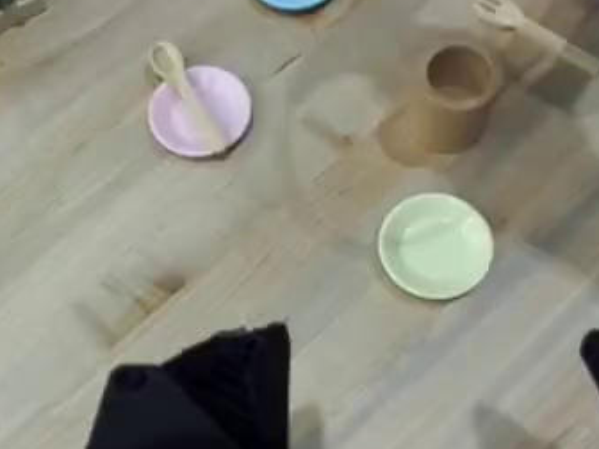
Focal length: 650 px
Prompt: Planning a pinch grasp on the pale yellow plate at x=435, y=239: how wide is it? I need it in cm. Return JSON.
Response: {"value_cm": 7.9}

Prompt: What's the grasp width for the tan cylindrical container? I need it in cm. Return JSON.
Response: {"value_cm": 4.9}

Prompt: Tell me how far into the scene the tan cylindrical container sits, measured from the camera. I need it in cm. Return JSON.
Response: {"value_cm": 46.9}

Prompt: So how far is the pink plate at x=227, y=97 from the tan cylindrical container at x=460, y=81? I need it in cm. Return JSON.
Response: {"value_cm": 17.5}

